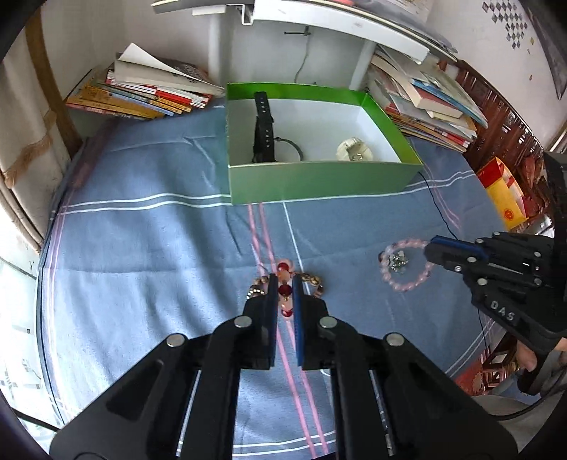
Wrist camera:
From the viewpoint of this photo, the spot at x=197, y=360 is 6.4 centimeters away.
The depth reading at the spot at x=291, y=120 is 37.6 centimeters.
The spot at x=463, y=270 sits 12.3 centimeters from the camera.
